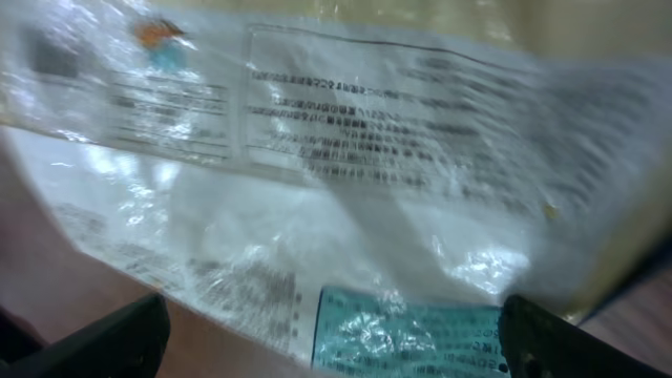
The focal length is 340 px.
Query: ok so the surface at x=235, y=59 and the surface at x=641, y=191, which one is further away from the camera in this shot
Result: surface at x=235, y=59
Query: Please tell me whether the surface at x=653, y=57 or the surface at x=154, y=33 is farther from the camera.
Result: surface at x=154, y=33
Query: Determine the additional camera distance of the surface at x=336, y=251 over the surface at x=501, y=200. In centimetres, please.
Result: 3
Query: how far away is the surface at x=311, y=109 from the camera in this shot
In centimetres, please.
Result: 11
